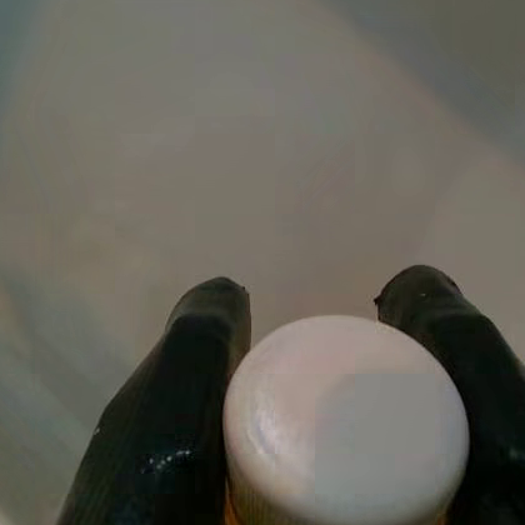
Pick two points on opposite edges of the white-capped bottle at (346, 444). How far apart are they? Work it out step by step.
Physical size ≈ 2.9 cm
Edges: (225, 444), (468, 444)
Size in pixels = 468 - 225 = 243 px
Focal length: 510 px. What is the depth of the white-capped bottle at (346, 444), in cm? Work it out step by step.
Depth = focal length × physical size / size in pixels = 510 × 2.9 / 243 = 6.1 cm
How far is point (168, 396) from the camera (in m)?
0.06
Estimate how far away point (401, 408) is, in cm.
6.1
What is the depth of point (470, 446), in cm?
6.1
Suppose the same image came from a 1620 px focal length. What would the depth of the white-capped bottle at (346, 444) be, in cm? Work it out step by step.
Depth = focal length × physical size / size in pixels = 1620 × 2.9 / 243 = 19.3 cm
